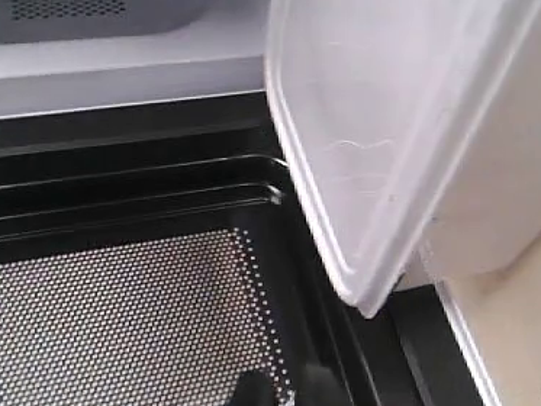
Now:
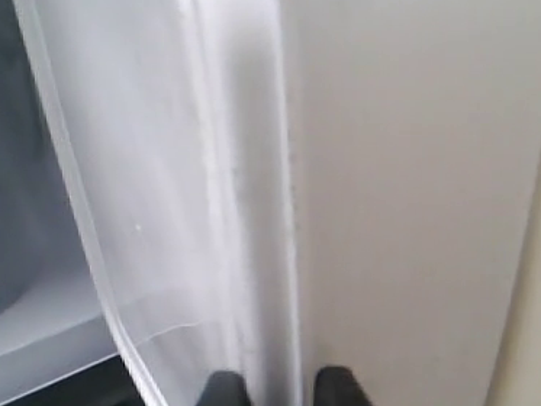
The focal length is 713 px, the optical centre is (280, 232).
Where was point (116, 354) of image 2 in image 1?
[260, 90]
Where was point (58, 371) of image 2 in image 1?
[209, 90]
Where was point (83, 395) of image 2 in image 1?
[224, 113]
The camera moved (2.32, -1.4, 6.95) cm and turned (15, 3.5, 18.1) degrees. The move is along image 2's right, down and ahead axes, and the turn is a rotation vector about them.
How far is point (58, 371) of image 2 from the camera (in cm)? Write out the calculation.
Same point in image 1: (209, 90)
Lens distortion: small
Without the rotation = (209, 90) rotated by (-15, -3.5, -18.1) degrees = (155, 311)
Disparity in x = 155 − 58 = 97 px
Pixels from centre = 155 − 280 = -125 px
Depth = (focal length × move right − pixels from centre × move ahead) ÷ disparity = (713 × 2.32 − (-125) × 6.95) ÷ 97 = (1654.16 − (-868.75)) ÷ 97 = 2522.91 ÷ 97 = 26.0 cm
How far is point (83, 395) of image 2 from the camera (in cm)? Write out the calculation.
Same point in image 1: (224, 113)
Lens distortion: small
Without the rotation = (224, 113) rotated by (-15, -3.5, -18.1) degrees = (176, 328)
Disparity in x = 176 − 83 = 93 px
Pixels from centre = 176 − 280 = -104 px
Depth = (focal length × move right − pixels from centre × move ahead) ÷ disparity = (713 × 2.32 − (-104) × 6.95) ÷ 93 = (1654.16 − (-722.8)) ÷ 93 = 2376.96 ÷ 93 = 25.6 cm
